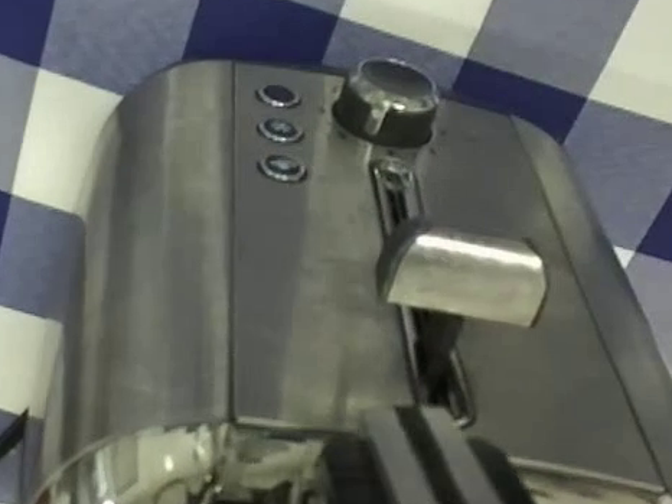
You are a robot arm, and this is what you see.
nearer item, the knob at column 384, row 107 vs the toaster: The toaster
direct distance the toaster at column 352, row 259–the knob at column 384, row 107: 6 centimeters
